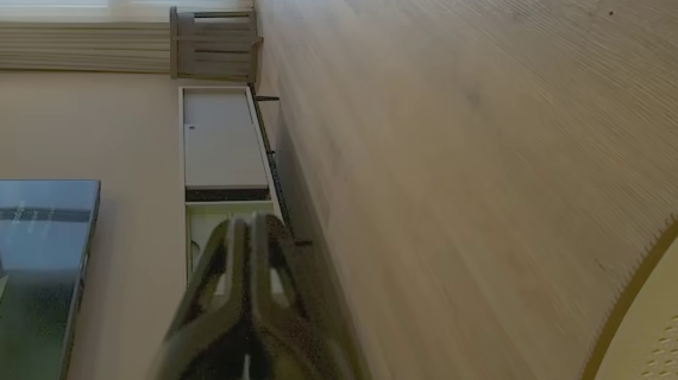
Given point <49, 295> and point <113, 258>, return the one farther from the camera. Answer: point <113, 258>
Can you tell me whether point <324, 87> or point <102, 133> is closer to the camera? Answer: point <324, 87>
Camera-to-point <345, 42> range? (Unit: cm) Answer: 178 cm
